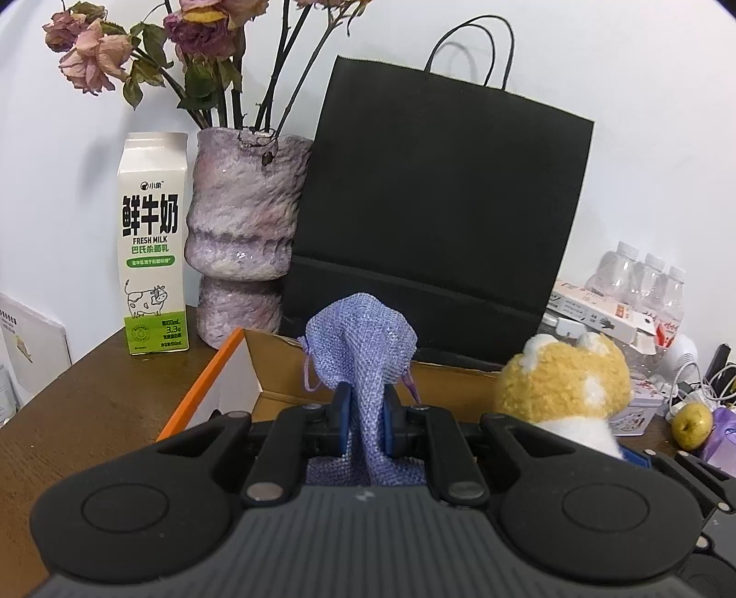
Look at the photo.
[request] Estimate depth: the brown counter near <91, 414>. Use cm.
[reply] approximately 22.6 cm
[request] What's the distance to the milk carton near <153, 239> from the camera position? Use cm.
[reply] approximately 28.7 cm
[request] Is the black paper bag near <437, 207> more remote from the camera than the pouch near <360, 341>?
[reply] yes
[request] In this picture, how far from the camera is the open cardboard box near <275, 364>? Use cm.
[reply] approximately 30.3 cm
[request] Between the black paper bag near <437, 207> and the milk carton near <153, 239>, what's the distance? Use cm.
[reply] approximately 27.5 cm
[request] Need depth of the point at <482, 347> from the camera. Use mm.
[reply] approximately 336 mm
